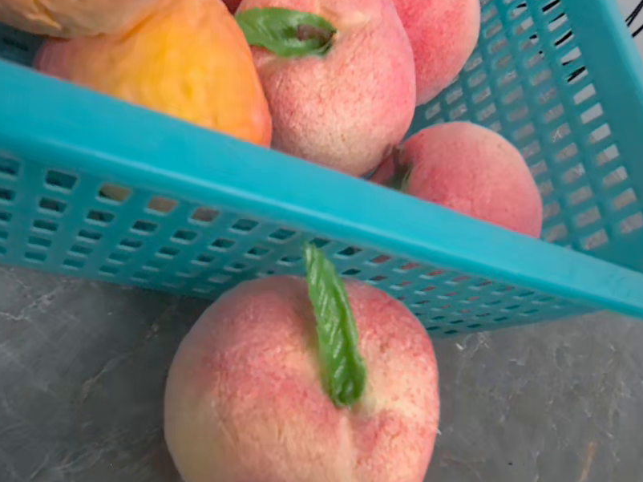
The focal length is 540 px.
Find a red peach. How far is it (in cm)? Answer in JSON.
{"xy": [300, 470], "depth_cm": 12.9}
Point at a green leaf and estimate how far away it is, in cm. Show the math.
Pixel: (343, 370)
Opposite edges: (326, 257), (348, 406)
Apparent size = sqrt((348 - 326)^2 + (406 - 257)^2) = 151 px
Actual size: about 3.6 cm
Depth = focal length * actual size / apparent size = 540 * 3.6 / 151 = 12.9 cm
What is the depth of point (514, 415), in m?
0.27
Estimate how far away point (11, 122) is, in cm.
7.6
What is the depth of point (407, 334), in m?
0.15
